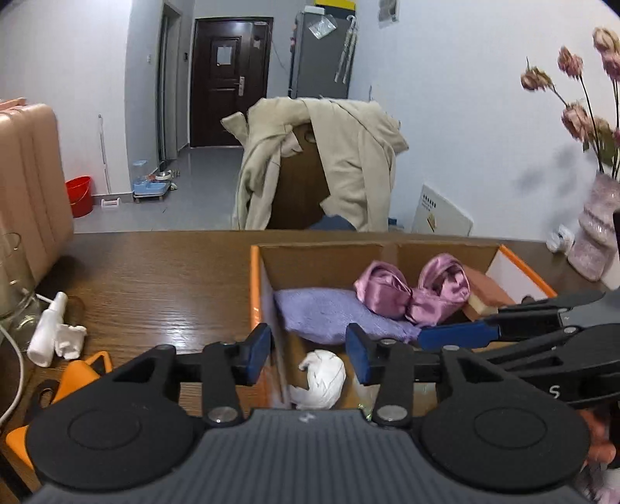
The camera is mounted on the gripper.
Query: What's the camera depth reading for the surface at (183, 362) in millimetres?
Result: 93 mm.
Query: Can you see a white wad?
Result: Yes.
Query: How far back from the lens is the cardboard box at (388, 252) in millimetres?
Result: 309 mm.
Query: Give me the range from the camera to the surface at (234, 31). Give it in millimetres.
Result: 3192 mm.
